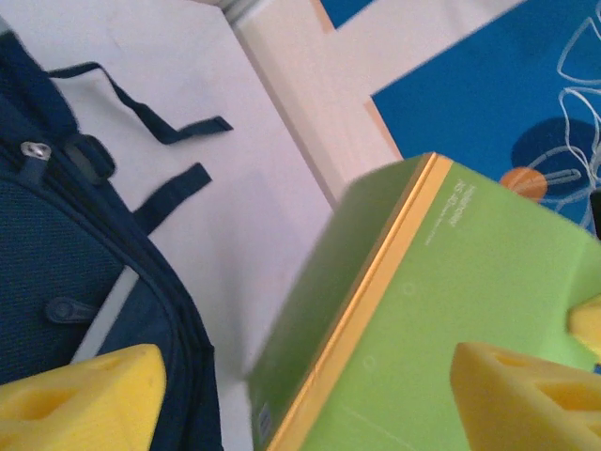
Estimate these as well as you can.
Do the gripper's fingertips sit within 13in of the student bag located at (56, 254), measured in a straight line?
Yep
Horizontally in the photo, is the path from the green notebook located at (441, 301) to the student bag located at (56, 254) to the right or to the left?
Left
